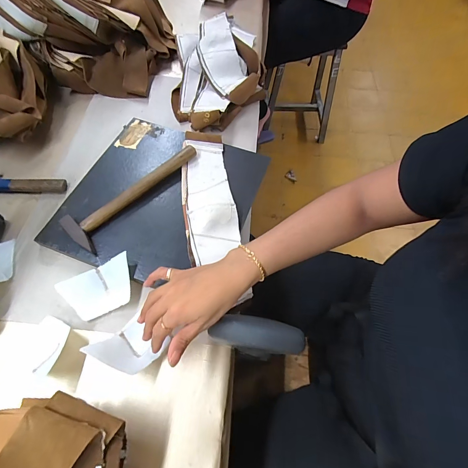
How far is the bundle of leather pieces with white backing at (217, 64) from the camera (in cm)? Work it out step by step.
Edge pixels: (221, 13), (221, 130)
Actual size ~ 26.6 cm
Apparent size = 130 - 13 = 117 px
Focal length ~ 290 px
Depth = focal length * actual size / apparent size = 290 * 26.6 / 117 = 65.9 cm
